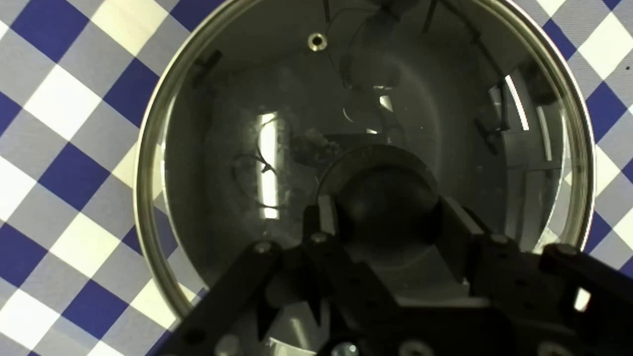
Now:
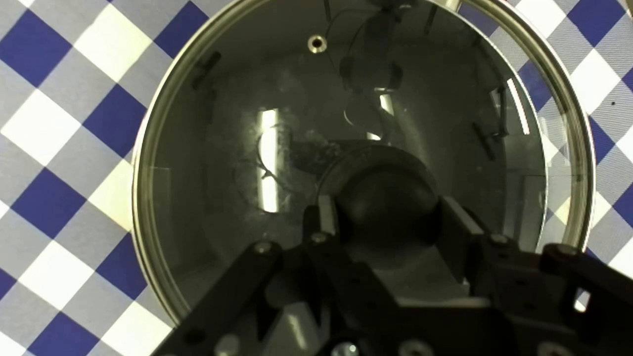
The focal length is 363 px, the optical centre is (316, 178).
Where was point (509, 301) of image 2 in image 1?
on the gripper
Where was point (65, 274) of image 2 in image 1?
[92, 244]
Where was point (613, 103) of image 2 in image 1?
[628, 67]
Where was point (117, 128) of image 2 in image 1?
[136, 102]
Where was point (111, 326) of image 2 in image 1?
[137, 295]
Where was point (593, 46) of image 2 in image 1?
[610, 9]
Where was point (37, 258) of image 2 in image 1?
[66, 229]
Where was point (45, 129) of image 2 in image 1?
[67, 104]
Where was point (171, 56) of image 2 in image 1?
[187, 29]
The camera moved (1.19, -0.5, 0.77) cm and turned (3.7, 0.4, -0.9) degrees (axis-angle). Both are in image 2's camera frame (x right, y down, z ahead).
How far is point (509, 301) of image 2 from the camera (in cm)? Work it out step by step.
Match in image 1: it moves with the camera, so can't triangulate
Depth ≈ 9.0 cm
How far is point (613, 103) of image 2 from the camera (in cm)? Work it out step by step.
Match in image 1: (628, 67)
Lens distortion: small
Corrected for the turn = (628, 67) rotated by (-3.7, -0.4, 0.9) degrees = (620, 97)
Disparity in x = 620 - 613 = 7 px, too small to triangulate
Depth ≈ 33.7 cm
